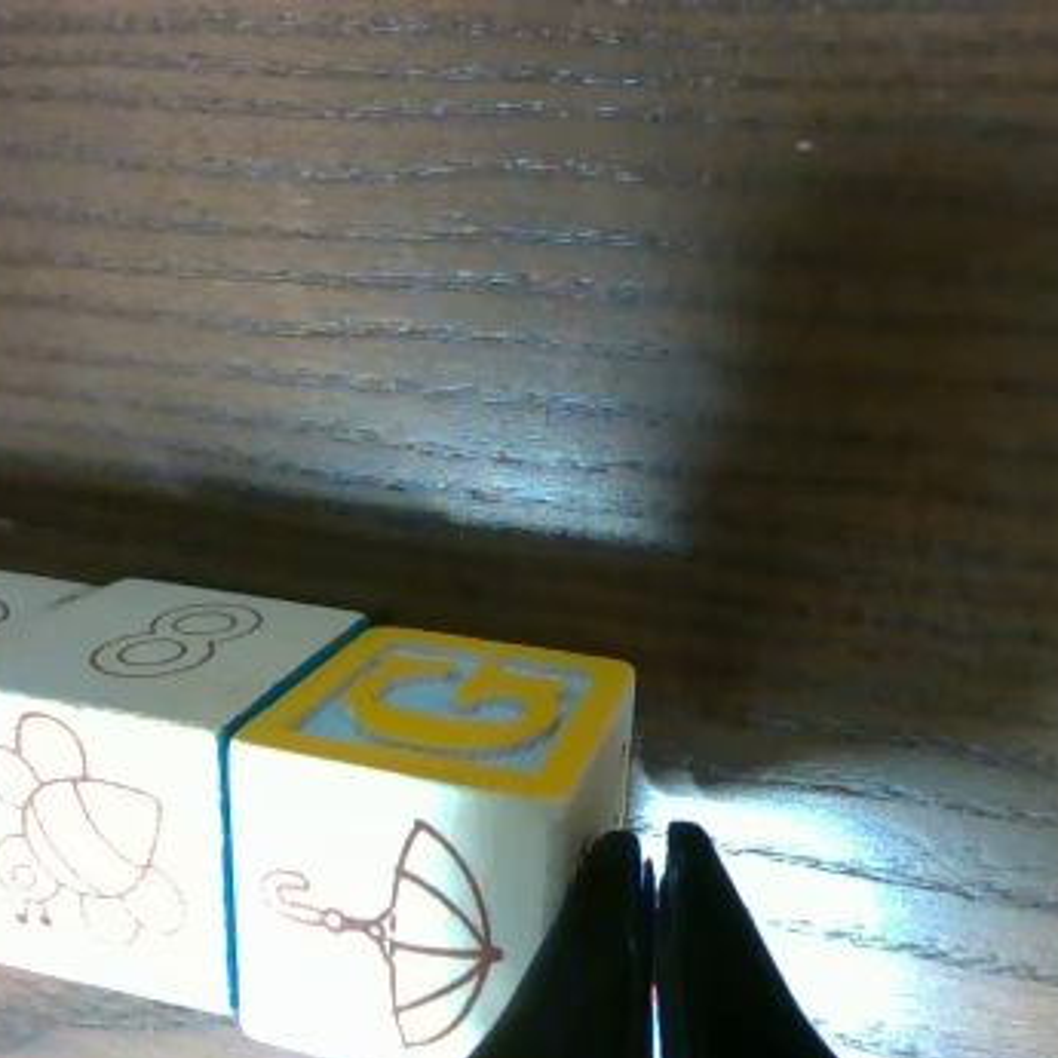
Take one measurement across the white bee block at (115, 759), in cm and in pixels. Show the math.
True size ≈ 4.0 cm
Edges: (67, 976), (155, 584)
Apparent size = √((155 - 67)² + (976 - 584)²) = 402 px
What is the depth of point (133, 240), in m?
0.104
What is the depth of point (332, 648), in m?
0.101
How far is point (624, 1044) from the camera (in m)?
0.062
